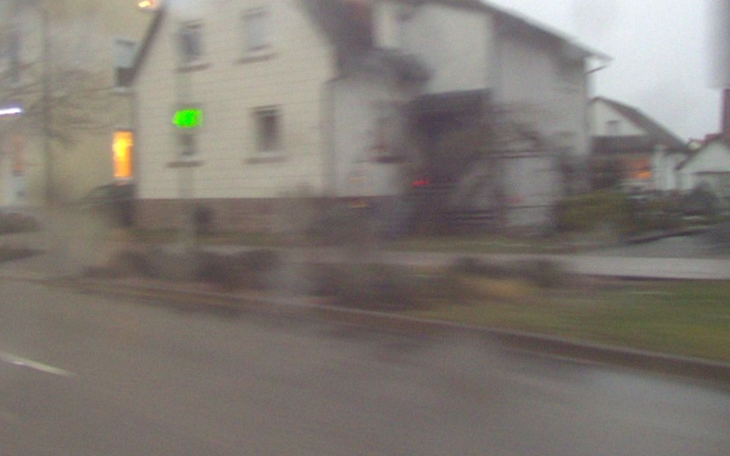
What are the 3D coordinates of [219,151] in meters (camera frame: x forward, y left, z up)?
(22.60, 4.28, 2.20)

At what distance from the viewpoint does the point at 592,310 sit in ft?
30.3

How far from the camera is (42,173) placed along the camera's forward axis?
2762 centimetres

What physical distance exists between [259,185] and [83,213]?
10.4 metres

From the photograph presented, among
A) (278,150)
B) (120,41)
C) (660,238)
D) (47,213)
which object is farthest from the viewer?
(120,41)

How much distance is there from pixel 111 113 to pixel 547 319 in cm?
2481

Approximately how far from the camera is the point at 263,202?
21.8 m

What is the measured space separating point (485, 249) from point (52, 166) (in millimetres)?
18079

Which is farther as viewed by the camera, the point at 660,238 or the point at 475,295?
the point at 660,238

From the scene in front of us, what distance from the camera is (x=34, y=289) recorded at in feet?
47.3

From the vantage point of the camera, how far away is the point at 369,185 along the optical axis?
2177 centimetres

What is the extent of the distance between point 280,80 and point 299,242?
15.4 ft

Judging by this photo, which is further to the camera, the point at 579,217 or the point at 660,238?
the point at 660,238

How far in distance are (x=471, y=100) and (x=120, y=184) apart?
15630mm

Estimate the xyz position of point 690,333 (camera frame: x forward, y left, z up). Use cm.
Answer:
(791, -323, -101)

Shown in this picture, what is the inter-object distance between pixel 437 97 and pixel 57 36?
14.6m

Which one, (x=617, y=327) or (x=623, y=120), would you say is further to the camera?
(x=623, y=120)

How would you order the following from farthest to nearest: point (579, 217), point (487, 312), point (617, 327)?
point (579, 217) > point (487, 312) > point (617, 327)

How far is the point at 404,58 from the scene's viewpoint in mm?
23423

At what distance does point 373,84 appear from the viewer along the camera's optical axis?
71.6 ft

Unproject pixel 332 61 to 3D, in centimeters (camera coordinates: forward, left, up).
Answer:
(2027, 86, 426)

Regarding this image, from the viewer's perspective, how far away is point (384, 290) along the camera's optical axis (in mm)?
10121

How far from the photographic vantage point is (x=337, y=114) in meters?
20.6
